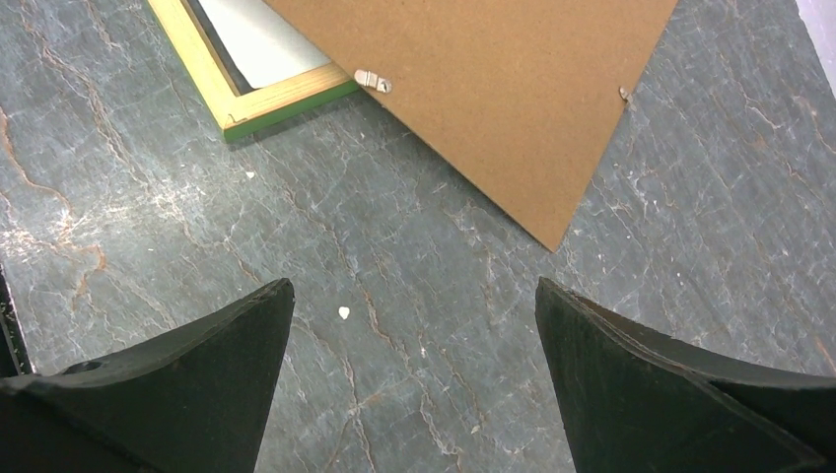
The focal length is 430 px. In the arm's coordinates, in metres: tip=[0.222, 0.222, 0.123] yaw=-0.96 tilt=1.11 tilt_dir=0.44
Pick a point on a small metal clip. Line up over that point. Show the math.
Small metal clip: pixel (367, 78)
Where the gripper would land: (353, 302)
Error right in the image ≈ -0.004 m
Error up in the image ≈ 0.120 m
Image right, in the arm's axes = (cos(yaw), sin(yaw)) = (cos(-0.96), sin(-0.96)) = (0.574, -0.819)
Image up, in the arm's axes = (-sin(yaw), cos(yaw)) = (0.819, 0.574)
Move = error right * image right + error up * image up = -0.004 * (0.574, -0.819) + 0.120 * (0.819, 0.574) = (0.096, 0.072) m
Target = tip + move = (0.222, 0.222) + (0.096, 0.072) = (0.318, 0.294) m
Length of the move = sqrt(0.096^2 + 0.072^2) = 0.120 m
Already lined up (within 0.02 m)? 0.120 >= 0.02, so no
